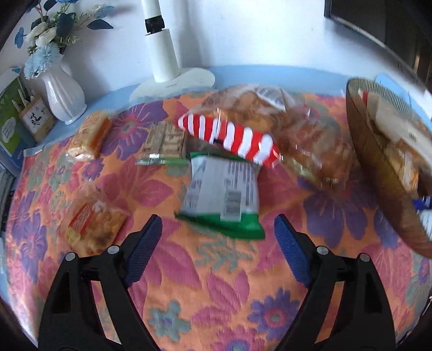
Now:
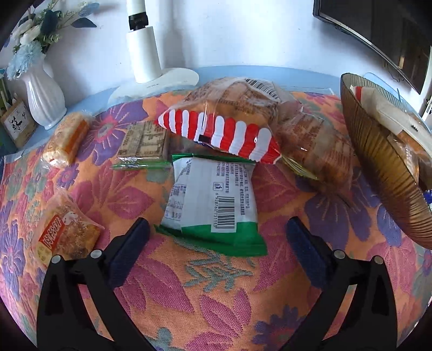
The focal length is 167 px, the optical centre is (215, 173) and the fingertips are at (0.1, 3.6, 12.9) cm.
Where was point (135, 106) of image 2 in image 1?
[155, 106]
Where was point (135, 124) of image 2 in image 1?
[157, 124]
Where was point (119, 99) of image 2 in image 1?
[140, 99]
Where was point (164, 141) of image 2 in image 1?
[183, 141]
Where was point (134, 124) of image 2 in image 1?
[156, 124]
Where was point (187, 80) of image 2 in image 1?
[203, 81]
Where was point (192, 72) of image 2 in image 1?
[209, 73]
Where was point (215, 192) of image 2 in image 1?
[225, 186]
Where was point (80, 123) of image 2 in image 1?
[104, 121]
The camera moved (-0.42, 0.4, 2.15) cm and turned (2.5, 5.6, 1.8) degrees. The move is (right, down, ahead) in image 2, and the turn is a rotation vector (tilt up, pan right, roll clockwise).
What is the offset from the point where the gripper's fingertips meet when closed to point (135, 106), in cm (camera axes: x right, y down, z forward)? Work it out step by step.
In image 1: (155, 106)
Lens distortion: too large to triangulate
Depth by eye ≈ 17.9 cm
Right of the camera ≈ -10.0 cm
Down from the camera ≈ -8.4 cm
Offset = (right, down, depth) - fingertips = (-10.0, -8.4, 17.9) - (0.1, 3.6, 12.9) = (-10.1, -12.0, 5.0) cm
Between the fingers? no
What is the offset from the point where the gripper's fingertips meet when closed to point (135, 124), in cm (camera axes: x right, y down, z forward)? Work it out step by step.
In image 1: (157, 124)
Lens distortion: too large to triangulate
Depth by eye ≈ 14.8 cm
Right of the camera ≈ -8.0 cm
Down from the camera ≈ -4.9 cm
Offset = (right, down, depth) - fingertips = (-8.0, -4.9, 14.8) - (0.1, 3.6, 12.9) = (-8.1, -8.5, 1.9) cm
Between the fingers? no
